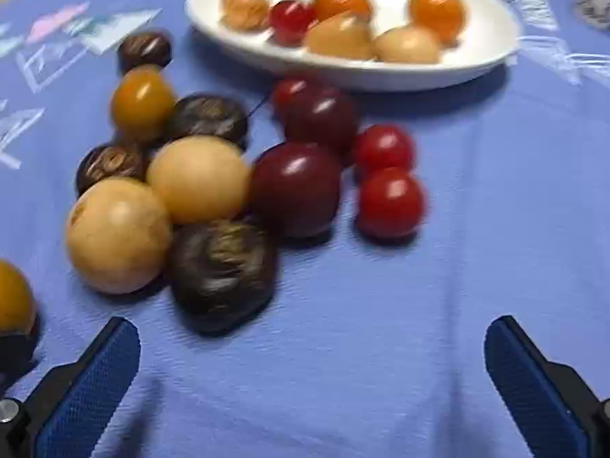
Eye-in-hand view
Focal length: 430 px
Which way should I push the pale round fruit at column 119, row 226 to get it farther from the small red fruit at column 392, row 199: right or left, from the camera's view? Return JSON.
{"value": "left"}
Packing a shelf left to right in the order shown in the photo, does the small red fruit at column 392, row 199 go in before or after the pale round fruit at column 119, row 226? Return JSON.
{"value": "after"}
